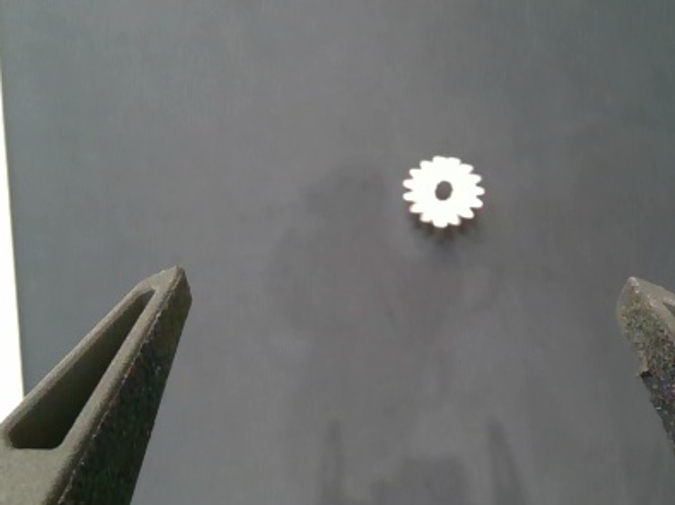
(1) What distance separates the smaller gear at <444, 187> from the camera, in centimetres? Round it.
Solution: Somewhere near 38 centimetres.
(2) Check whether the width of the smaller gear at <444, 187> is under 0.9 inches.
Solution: no
